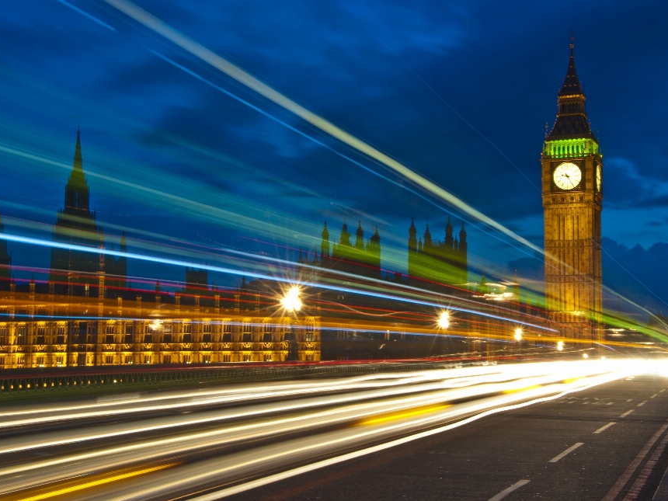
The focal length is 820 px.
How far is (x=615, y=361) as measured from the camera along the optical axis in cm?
6905

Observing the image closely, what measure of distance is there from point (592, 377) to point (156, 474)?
123 feet

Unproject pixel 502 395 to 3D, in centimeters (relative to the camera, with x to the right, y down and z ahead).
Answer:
(597, 516, 2904)

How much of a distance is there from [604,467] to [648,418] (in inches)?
373

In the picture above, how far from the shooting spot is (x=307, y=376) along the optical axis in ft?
113

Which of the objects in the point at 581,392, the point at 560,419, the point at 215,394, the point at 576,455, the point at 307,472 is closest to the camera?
the point at 307,472

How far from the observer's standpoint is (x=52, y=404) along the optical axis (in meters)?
21.1

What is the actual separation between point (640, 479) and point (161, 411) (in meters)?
12.1

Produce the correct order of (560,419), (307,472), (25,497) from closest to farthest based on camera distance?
(25,497) < (307,472) < (560,419)

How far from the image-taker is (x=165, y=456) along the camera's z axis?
42.1ft

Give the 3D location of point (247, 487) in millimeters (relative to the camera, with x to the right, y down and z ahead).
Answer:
(-1105, 3023, 10416)

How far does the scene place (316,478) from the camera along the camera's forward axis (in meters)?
11.3

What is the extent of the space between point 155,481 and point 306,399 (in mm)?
13202

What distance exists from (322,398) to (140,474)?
13396mm

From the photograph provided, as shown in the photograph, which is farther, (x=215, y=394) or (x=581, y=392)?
(x=581, y=392)

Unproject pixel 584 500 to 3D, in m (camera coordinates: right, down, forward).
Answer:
(3.11, 3.10, 10.15)

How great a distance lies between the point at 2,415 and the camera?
58.3ft

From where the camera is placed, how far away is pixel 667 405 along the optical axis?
2578 centimetres

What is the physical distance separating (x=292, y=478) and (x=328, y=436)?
14.6 feet

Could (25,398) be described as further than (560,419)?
Yes

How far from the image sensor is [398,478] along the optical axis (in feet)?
37.8

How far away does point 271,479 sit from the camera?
36.2ft

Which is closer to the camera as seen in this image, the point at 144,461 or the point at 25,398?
the point at 144,461
